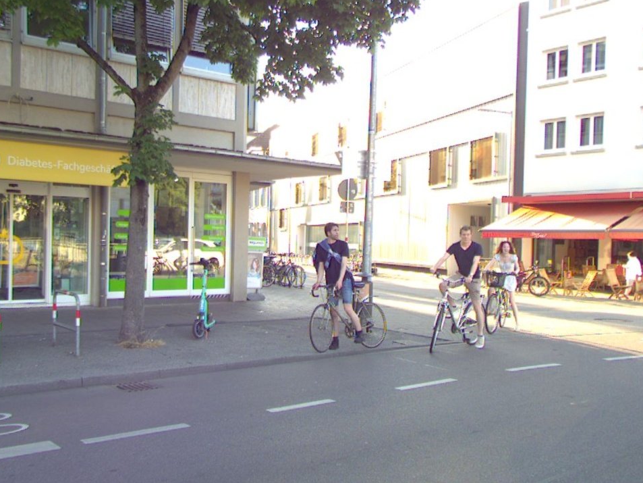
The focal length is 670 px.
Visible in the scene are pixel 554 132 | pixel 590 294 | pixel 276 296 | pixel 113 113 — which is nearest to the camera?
pixel 113 113

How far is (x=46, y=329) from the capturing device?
1016cm

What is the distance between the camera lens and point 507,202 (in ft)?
102

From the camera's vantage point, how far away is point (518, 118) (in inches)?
1197

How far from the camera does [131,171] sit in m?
8.90

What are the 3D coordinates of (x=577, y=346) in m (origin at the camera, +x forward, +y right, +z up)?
(10.93, 3.90, -1.56)

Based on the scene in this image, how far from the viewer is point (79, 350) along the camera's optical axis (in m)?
8.49

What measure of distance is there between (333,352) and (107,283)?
20.1 ft

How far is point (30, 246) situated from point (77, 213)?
4.45 ft

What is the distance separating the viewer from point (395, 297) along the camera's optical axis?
20.2 m

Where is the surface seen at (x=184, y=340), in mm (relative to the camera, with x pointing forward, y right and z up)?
(10018, -2107, -1449)

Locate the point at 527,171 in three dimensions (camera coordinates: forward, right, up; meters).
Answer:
(30.04, 8.62, 2.82)

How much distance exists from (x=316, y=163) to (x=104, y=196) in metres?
4.83

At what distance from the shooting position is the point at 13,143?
10855mm

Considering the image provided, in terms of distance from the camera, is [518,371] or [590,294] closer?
[518,371]

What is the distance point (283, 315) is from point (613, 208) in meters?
17.0

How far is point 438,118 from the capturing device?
36.8 metres

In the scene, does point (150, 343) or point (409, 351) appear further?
point (409, 351)

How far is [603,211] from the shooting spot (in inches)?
1025

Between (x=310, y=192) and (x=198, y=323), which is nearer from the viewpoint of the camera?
(x=198, y=323)

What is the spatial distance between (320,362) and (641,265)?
58.2 ft

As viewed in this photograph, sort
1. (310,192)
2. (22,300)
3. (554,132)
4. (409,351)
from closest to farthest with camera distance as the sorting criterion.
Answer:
(409,351) < (22,300) < (554,132) < (310,192)

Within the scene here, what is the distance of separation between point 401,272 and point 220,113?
21826mm
